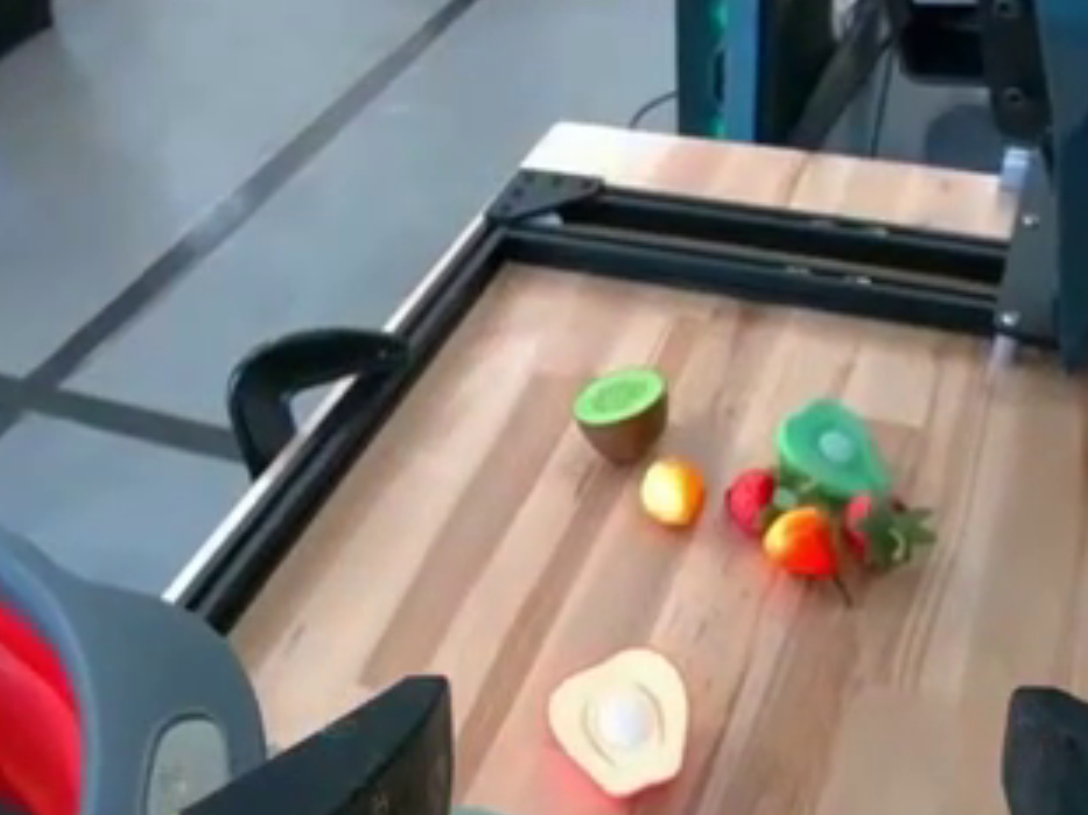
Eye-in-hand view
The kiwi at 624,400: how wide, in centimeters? ~4.5cm
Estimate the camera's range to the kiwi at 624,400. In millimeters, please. ~568mm
